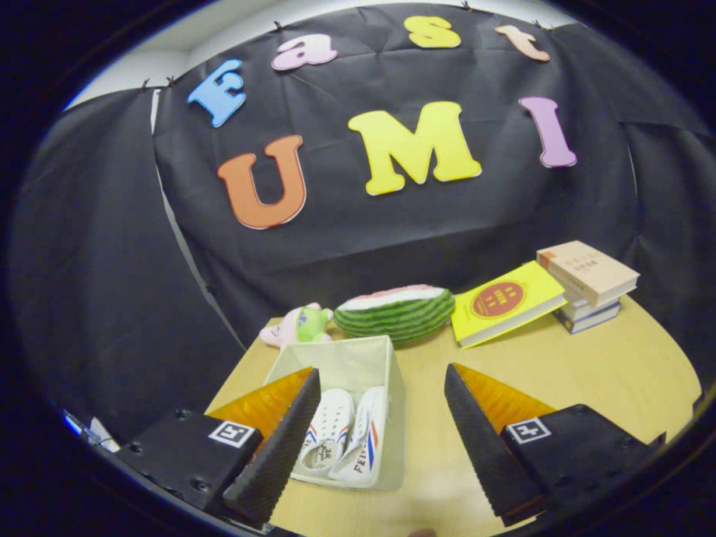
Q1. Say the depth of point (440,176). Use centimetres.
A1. 67.1 cm.

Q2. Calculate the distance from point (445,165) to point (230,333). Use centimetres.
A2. 125.7 cm.

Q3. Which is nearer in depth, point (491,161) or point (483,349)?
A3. Point (483,349).

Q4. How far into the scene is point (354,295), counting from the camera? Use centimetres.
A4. 87.2 cm.

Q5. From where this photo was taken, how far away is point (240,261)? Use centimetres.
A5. 89.2 cm.

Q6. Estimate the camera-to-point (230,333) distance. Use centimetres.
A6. 112.2 cm.

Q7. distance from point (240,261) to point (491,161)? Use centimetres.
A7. 96.2 cm.

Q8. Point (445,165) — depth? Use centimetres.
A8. 65.5 cm.

